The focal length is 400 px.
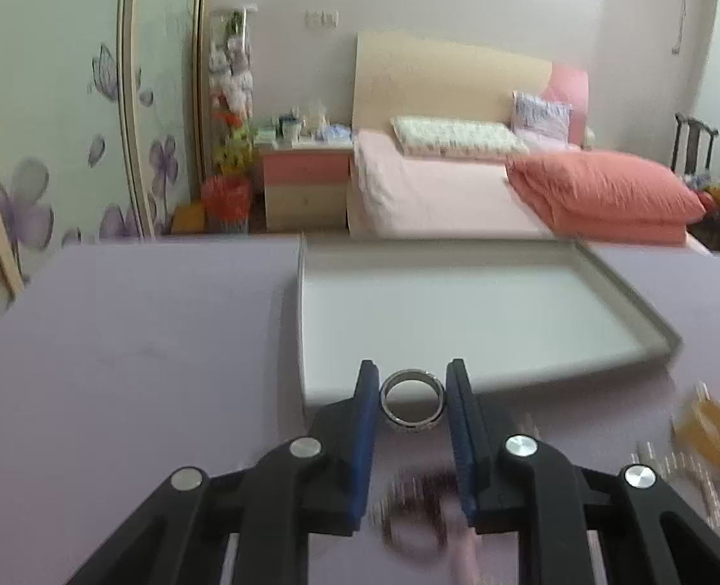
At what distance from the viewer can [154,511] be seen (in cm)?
5.6

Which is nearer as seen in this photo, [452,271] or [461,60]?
[452,271]

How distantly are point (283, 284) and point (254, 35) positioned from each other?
2042 mm

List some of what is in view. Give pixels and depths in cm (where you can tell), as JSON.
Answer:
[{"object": "purple cloth", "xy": [126, 346], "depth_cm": 30.3}, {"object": "yellow strap", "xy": [707, 429]}, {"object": "grey tray", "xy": [640, 317], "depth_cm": 32.4}, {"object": "small silver ring", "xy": [413, 407]}]

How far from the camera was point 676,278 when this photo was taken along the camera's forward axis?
1.409 ft

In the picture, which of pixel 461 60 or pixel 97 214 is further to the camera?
pixel 461 60

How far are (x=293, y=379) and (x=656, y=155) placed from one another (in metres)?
3.350

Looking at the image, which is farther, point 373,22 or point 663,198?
point 373,22

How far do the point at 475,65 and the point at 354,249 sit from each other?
2069 mm

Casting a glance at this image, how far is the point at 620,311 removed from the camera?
0.351 metres

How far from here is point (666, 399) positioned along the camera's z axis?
259mm

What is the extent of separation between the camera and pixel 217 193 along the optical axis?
6.062 feet

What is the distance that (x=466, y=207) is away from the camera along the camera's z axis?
1362 millimetres

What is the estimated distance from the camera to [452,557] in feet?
0.584

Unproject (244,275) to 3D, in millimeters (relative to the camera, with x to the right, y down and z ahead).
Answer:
(-120, -17, 398)

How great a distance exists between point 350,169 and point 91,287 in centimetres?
172.2

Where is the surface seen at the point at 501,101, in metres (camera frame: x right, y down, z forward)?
(0.817, -1.139, 2.043)

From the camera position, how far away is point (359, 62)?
188.6 cm
